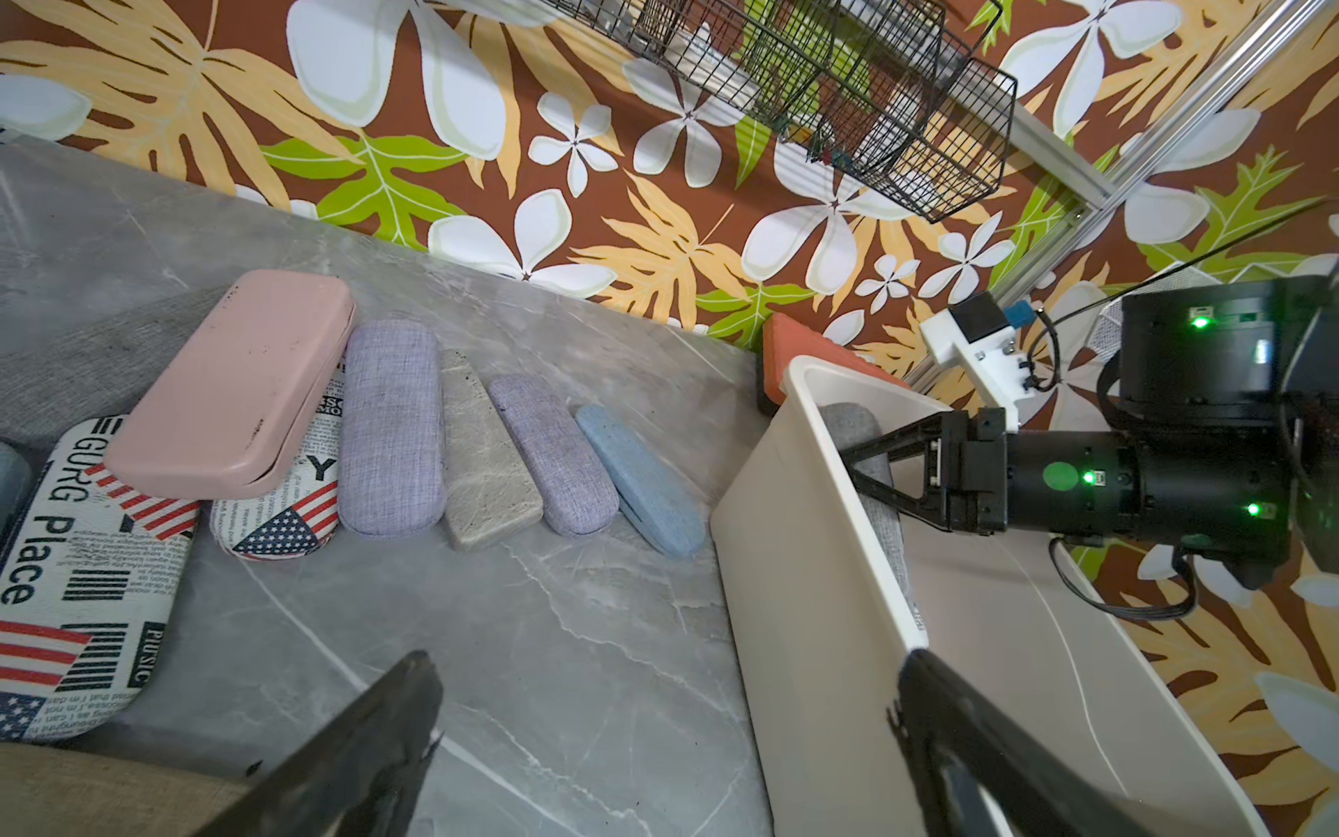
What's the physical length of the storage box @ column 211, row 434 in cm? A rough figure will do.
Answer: 16 cm
